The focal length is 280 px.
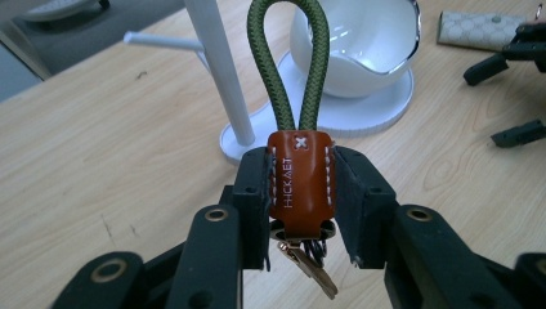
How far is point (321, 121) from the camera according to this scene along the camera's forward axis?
1.015ft

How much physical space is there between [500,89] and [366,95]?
6.90 inches

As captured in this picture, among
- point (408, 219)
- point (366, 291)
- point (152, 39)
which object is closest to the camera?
point (408, 219)

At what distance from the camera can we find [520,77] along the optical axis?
13.20 inches

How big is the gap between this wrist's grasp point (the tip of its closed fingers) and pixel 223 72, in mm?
138

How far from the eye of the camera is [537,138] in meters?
0.265

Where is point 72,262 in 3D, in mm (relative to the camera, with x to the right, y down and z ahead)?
(-189, 101, 262)

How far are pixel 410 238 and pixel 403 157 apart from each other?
0.254 m

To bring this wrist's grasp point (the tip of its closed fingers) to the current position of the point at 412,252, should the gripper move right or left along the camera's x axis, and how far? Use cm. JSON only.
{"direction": "right", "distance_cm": 2.1}

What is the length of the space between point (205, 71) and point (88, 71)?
0.179m

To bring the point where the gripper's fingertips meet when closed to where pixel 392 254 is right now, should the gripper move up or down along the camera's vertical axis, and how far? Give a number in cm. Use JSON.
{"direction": "down", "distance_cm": 2.0}

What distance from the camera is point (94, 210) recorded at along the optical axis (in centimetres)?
28.9

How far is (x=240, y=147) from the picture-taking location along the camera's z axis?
0.985ft

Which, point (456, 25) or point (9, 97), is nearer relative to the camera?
point (456, 25)

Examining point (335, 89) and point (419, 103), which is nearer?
point (335, 89)

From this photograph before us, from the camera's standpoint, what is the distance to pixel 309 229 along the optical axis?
0.093 meters

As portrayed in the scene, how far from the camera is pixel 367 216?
0.076 meters

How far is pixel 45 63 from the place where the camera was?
4.694 ft

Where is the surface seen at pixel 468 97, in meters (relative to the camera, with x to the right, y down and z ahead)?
(0.230, -0.068, 0.327)

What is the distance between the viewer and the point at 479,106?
31.9cm

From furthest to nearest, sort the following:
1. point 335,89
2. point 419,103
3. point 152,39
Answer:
point 419,103, point 335,89, point 152,39

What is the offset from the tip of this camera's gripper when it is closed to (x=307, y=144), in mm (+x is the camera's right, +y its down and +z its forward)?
(2, -11, -18)

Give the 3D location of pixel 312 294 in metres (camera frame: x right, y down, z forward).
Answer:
(0.032, 0.116, 0.232)

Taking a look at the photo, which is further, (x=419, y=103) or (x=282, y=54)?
(x=282, y=54)

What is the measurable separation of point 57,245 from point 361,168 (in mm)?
314

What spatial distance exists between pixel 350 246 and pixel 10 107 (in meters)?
0.493

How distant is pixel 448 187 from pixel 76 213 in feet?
1.241
